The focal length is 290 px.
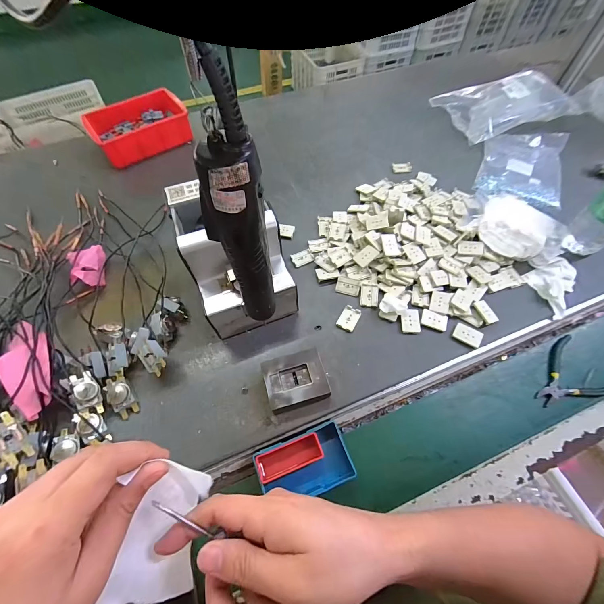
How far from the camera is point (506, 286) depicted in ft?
1.533

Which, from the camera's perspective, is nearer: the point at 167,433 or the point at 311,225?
the point at 167,433

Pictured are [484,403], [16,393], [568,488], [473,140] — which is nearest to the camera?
[16,393]

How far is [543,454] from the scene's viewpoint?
38.9 centimetres

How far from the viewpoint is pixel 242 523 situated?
0.186 m

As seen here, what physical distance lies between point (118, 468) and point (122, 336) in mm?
309

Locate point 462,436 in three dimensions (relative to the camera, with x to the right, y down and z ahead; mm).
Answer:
(221, 184, 403)

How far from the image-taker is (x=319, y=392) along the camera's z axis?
38.1 centimetres

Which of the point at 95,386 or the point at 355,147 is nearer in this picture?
the point at 95,386

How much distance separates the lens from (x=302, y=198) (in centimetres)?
58.2

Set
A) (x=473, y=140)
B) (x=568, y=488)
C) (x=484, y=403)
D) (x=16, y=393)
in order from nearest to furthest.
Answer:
1. (x=16, y=393)
2. (x=484, y=403)
3. (x=568, y=488)
4. (x=473, y=140)

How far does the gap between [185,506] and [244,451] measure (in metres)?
0.167

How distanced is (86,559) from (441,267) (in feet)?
1.675

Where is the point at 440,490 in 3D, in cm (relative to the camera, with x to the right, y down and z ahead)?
(17.6, 23.9, 37.1)

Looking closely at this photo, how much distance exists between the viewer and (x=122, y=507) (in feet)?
0.540

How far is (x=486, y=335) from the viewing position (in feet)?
1.426

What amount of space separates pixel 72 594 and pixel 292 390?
0.258 meters

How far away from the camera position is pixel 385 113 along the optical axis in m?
0.717

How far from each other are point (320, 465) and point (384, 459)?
101mm

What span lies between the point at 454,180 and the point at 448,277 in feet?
0.807

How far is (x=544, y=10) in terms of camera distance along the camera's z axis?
5.541 ft

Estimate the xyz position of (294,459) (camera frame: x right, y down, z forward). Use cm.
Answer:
(-0.9, 20.0, 37.1)

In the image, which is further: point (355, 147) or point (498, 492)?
point (355, 147)
